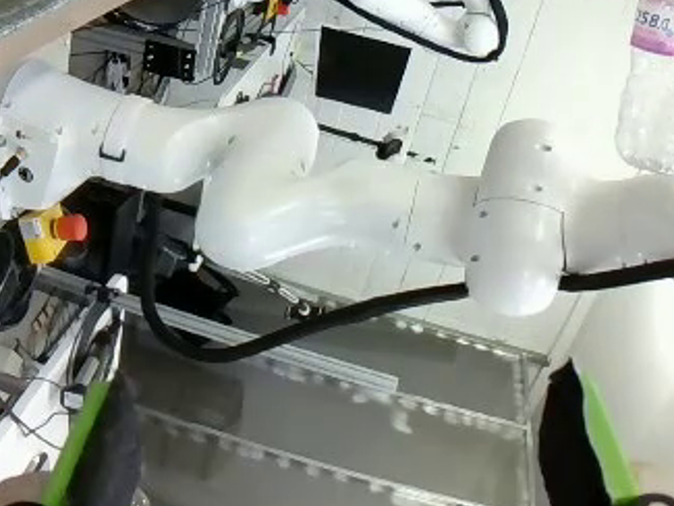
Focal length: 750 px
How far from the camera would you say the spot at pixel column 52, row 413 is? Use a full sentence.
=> As far as I can tell, the spot at pixel column 52, row 413 is 1.07 m from the camera.
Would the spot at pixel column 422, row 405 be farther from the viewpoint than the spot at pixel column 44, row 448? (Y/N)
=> Y
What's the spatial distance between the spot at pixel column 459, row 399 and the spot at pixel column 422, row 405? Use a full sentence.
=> In the real scene, the spot at pixel column 459, row 399 and the spot at pixel column 422, row 405 are separated by 0.26 m, point to point.
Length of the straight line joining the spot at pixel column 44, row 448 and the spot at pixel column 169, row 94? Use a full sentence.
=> Measured point to point, the spot at pixel column 44, row 448 and the spot at pixel column 169, row 94 are 1.27 m apart.
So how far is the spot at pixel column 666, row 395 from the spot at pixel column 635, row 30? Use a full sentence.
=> The estimated distance from the spot at pixel column 635, row 30 to the spot at pixel column 666, row 395 is 2.79 m.
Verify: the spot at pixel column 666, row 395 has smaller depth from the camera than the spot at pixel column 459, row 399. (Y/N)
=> Y
